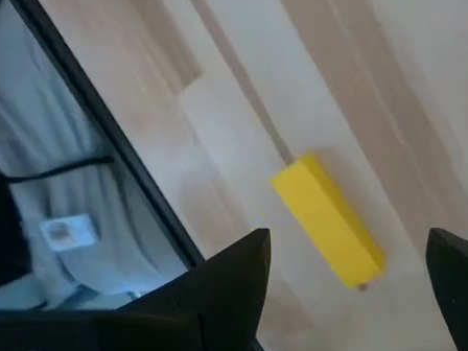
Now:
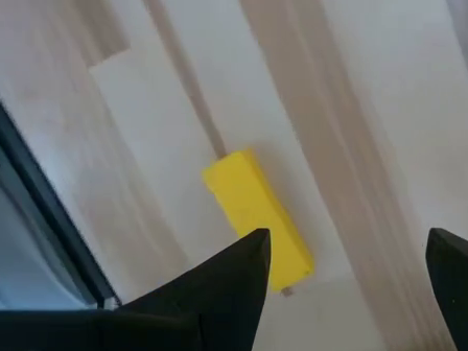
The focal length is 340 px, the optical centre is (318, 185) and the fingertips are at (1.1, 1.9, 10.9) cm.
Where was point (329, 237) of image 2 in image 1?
[398, 236]
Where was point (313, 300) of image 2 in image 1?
[387, 296]
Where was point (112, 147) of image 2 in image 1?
[200, 160]
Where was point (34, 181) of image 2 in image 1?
[149, 188]
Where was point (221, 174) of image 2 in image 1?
[288, 181]
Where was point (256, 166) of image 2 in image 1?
[319, 172]
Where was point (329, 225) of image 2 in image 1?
[398, 224]
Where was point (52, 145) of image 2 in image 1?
[158, 160]
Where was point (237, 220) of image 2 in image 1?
[306, 223]
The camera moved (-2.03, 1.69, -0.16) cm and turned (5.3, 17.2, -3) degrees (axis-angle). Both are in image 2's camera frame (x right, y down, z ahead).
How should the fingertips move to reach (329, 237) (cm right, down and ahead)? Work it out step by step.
Same point in image 1: (398, 236)
Lens distortion: small
With the camera's turn undone = (398, 236) rotated by (-5.3, -17.2, 3) degrees = (291, 269)
Parallax in x = 291 - 329 = -38 px
Pixels from centre = 291 - 318 = -27 px
Depth = (focal length · move right - pixels from centre · move ahead) / parallax = (340 · (-2.03) - (-27) · (-0.16)) / (-38) = (-690.2 - 4.32) / (-38) = -694.52 / (-38) = 18.3 cm
Right of the camera = (x - centre x) · depth / focal length = (329 - 318) · 18.3 / 340 = 0.6 cm
Down from the camera = (y - centre y) · depth / focal length = (237 - 185) · 18.3 / 340 = 2.8 cm
Offset = (right, down, depth) - fingertips = (0.6, 2.8, 18.3) - (1.1, 1.9, 10.9) = (-0.5, 0.9, 7.4) cm
Would the fingertips close on that exact spot? no
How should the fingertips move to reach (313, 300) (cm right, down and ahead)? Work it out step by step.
Same point in image 1: (387, 296)
Lens distortion: small
With the camera's turn undone = (387, 296) rotated by (-5.3, -17.2, 3) degrees = (278, 331)
Parallax in x = 278 - 313 = -35 px
Pixels from centre = 278 - 318 = -40 px
Depth = (focal length · move right - pixels from centre · move ahead) / parallax = (340 · (-2.03) - (-40) · (-0.16)) / (-35) = (-690.2 - 6.4) / (-35) = -696.6 / (-35) = 19.9 cm
Right of the camera = (x - centre x) · depth / focal length = (313 - 318) · 19.9 / 340 = -0.3 cm
Down from the camera = (y - centre y) · depth / focal length = (300 - 185) · 19.9 / 340 = 6.7 cm
Offset = (right, down, depth) - fingertips = (-0.3, 6.7, 19.9) - (1.1, 1.9, 10.9) = (-1.4, 4.8, 9.0) cm
Would the fingertips close on that exact spot? no
